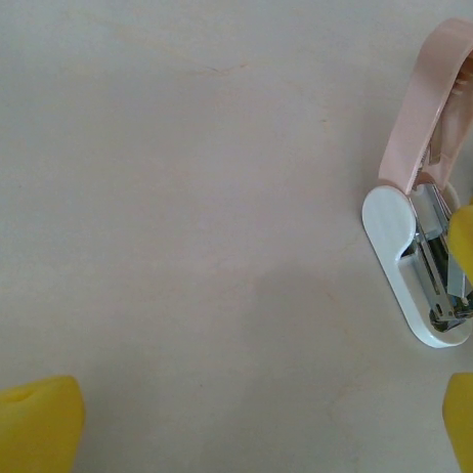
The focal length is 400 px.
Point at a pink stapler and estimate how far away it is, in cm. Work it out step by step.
Pixel: (406, 210)
Endpoints: (415, 334), (443, 21)
Apparent size = √((443 − 415)² + (334 − 21)²) = 314 px
True size ≈ 10.8 cm
Depth = focal length × true size / apparent size = 400 × 10.8 / 314 = 13.8 cm
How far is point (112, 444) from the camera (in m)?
0.109
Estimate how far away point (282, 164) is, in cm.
16.1
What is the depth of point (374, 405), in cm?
13.9
